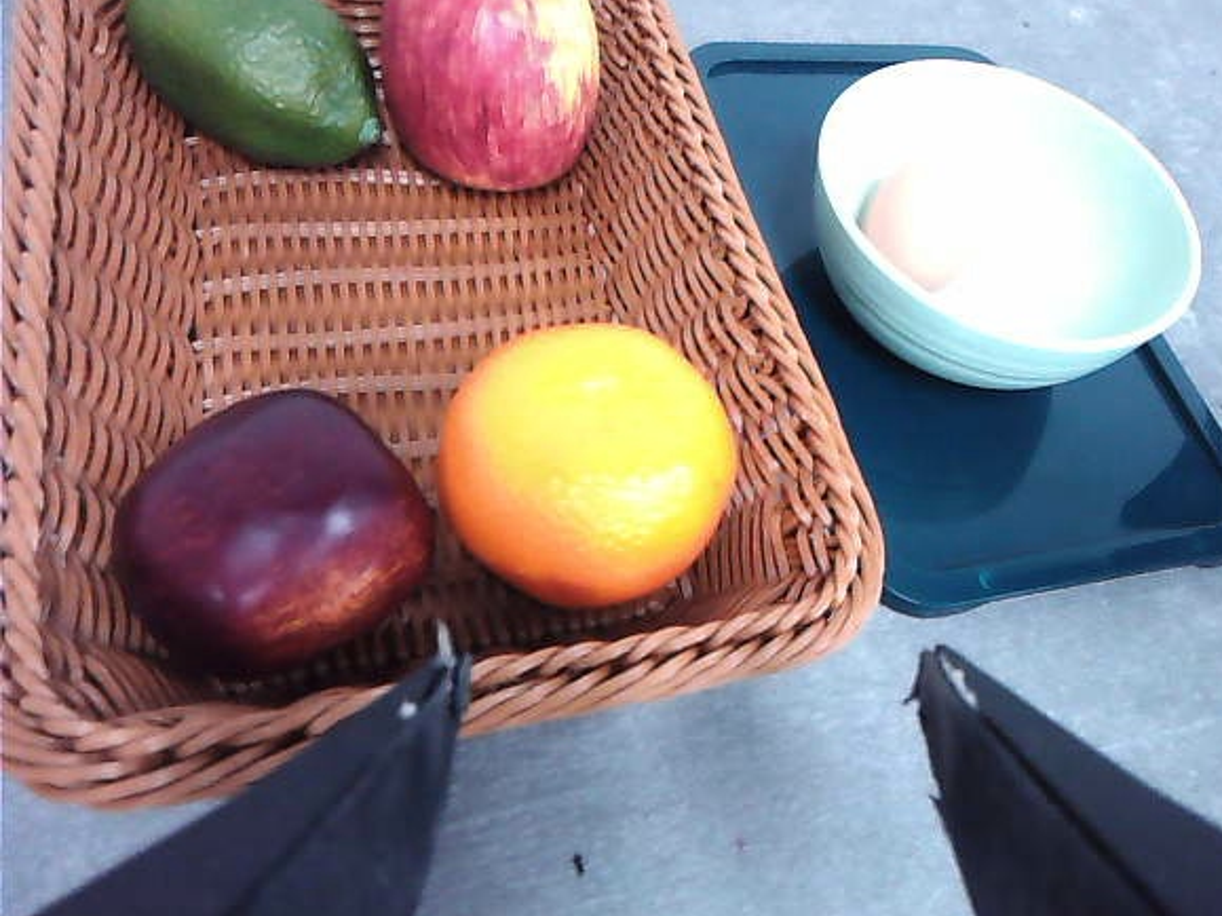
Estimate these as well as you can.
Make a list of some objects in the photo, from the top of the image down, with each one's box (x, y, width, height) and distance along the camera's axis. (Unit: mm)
1. light green bowl: [815, 59, 386, 329], 368 mm
2. orange fruit: [437, 323, 300, 285], 226 mm
3. red apple: [112, 390, 323, 285], 203 mm

